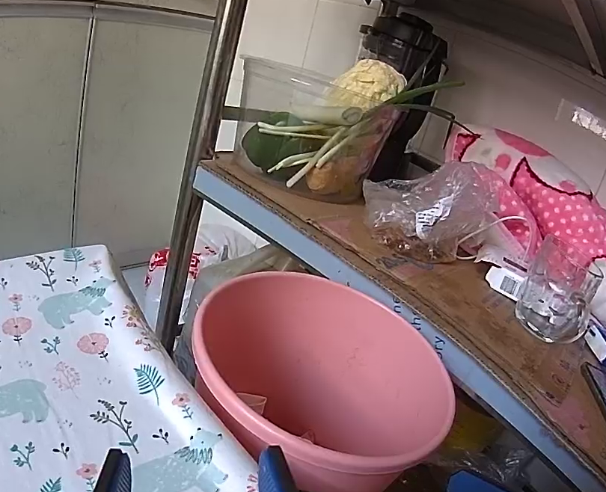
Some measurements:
The nearer to the camera, of the point at [343, 206] and the point at [479, 58], is the point at [343, 206].
Between the point at [340, 222] and the point at [482, 27], the more distant from the lens is the point at [482, 27].
The distance between the lens and the point at [575, 477] is 0.33 metres.
